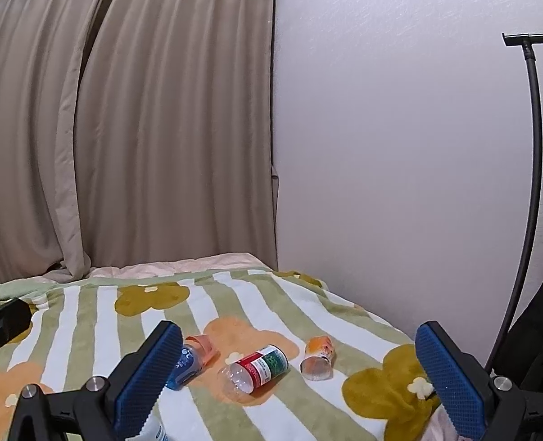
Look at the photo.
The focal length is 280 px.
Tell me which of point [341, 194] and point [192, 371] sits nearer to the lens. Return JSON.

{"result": "point [192, 371]"}

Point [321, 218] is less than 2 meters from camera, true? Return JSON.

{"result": true}

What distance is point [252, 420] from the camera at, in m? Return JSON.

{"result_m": 0.347}

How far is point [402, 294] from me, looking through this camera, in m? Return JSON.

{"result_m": 0.741}

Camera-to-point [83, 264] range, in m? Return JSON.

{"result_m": 0.848}

